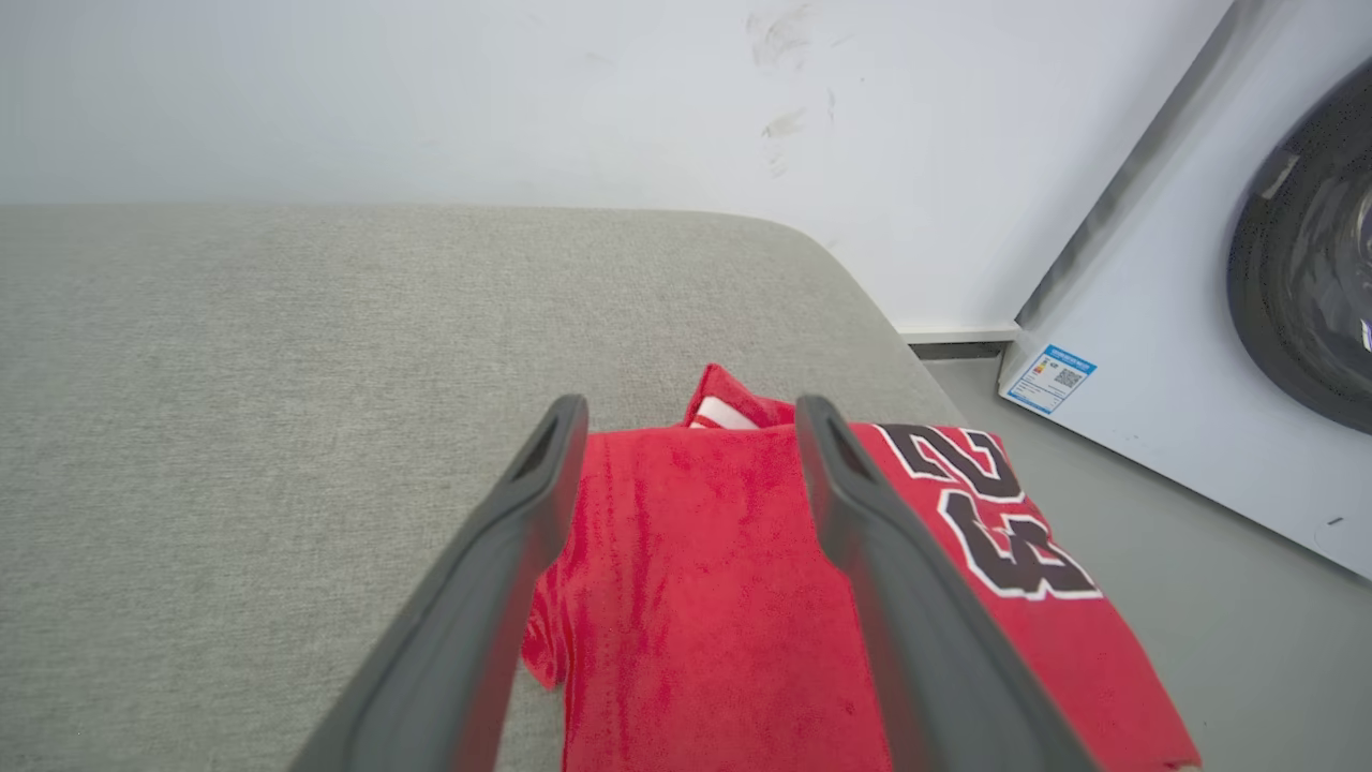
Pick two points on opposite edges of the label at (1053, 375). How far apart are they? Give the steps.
True size ≈ 10.7 cm
Edges: (1023, 405), (1076, 355)
Size in the image = √((1076 − 1023)² + (405 − 355)²) = 73 px
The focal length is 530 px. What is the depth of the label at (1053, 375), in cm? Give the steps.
Depth = focal length × true size ÷ size in the image = 530 × 10.7 ÷ 73 = 77.7 cm
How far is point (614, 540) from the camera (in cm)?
16.5
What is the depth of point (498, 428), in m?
0.233
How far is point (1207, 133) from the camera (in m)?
0.525
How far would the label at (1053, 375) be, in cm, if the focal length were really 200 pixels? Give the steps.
Depth = focal length × true size ÷ size in the image = 200 × 10.7 ÷ 73 = 29.3 cm
